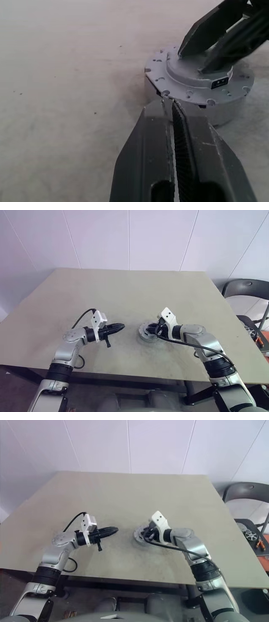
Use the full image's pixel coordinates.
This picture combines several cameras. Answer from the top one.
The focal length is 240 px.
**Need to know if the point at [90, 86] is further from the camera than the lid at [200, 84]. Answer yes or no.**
yes

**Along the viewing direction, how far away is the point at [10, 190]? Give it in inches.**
6.5 in

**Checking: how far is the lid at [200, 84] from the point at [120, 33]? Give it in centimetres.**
19.6 cm

